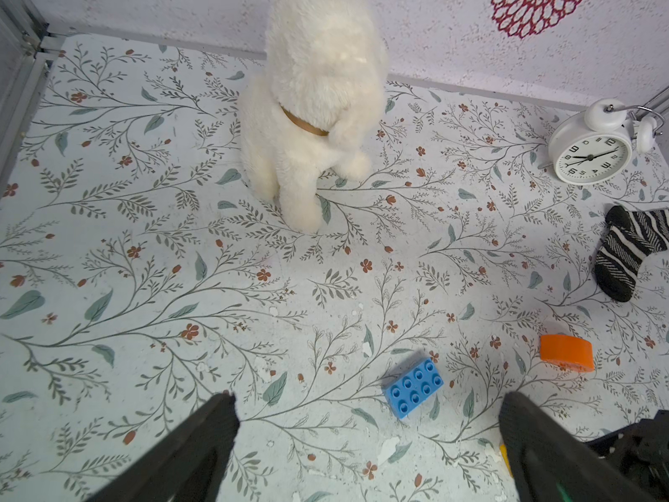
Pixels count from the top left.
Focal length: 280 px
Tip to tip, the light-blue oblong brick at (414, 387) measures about 7 centimetres.
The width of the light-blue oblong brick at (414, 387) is 4 centimetres.
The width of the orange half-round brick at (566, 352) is 4 centimetres.
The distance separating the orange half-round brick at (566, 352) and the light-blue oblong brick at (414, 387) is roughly 21 centimetres.
